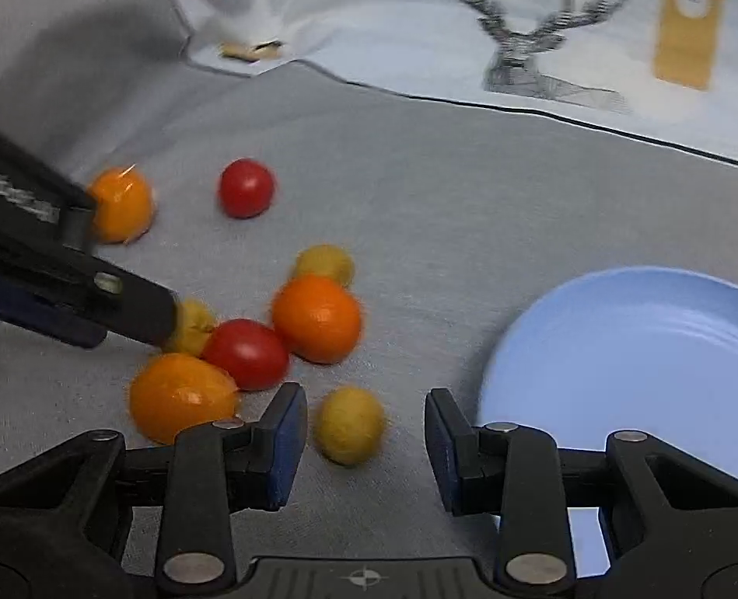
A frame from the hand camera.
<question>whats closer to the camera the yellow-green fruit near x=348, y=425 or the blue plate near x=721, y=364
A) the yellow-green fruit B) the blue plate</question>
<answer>A</answer>
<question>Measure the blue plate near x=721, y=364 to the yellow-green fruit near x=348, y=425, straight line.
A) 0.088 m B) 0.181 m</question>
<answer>B</answer>
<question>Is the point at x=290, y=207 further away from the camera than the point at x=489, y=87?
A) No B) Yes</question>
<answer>A</answer>
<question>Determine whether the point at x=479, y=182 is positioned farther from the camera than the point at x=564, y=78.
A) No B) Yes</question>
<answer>A</answer>
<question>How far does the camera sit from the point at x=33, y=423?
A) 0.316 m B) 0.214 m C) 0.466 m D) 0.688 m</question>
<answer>B</answer>
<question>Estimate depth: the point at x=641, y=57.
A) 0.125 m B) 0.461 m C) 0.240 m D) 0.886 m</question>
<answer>B</answer>
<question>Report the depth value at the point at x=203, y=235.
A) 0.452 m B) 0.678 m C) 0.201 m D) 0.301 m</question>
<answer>D</answer>
